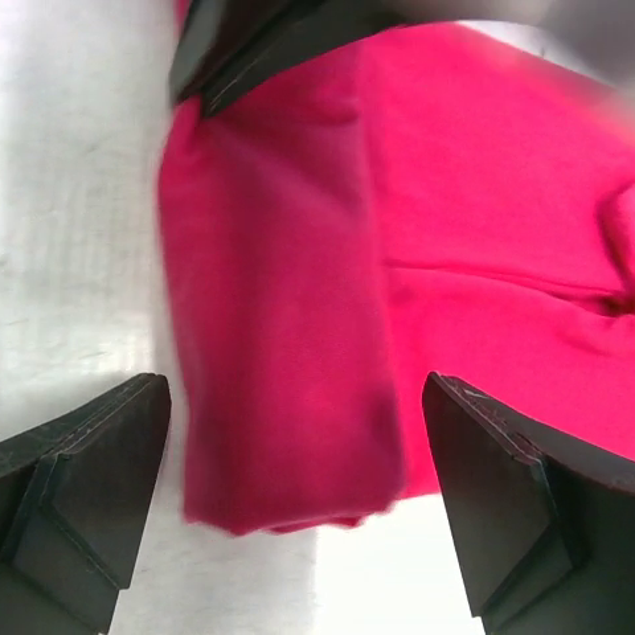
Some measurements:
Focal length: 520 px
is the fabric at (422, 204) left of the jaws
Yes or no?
No
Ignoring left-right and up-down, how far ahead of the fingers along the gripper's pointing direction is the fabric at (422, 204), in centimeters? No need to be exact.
9 cm or so.
